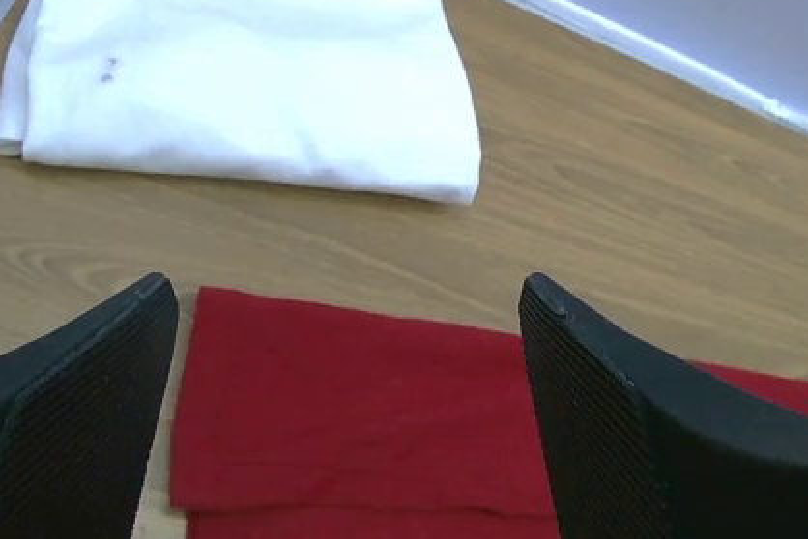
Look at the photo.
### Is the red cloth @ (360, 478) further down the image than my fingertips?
yes

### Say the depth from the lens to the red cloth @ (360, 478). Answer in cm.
36.5

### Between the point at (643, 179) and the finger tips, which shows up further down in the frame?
the finger tips

